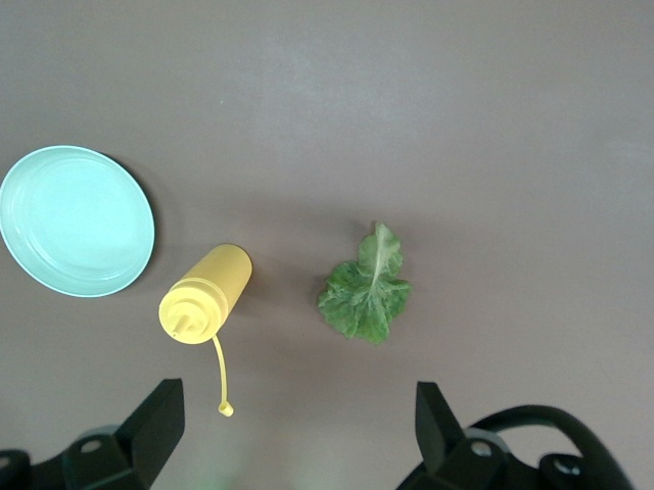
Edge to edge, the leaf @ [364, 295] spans 5.5 in.
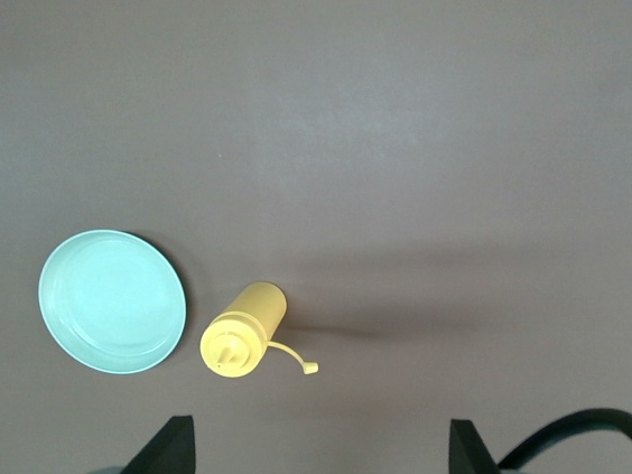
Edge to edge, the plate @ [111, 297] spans 7.9 in.
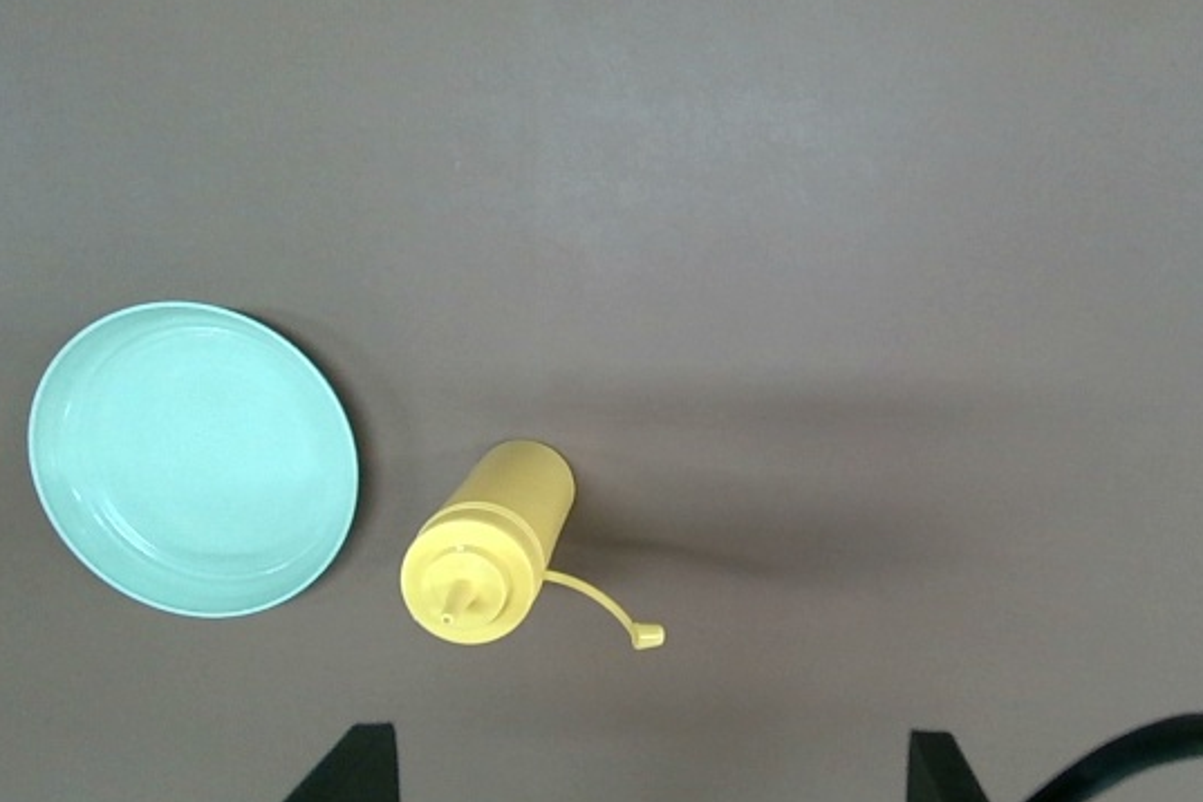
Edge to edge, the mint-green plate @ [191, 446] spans 7.8 in.
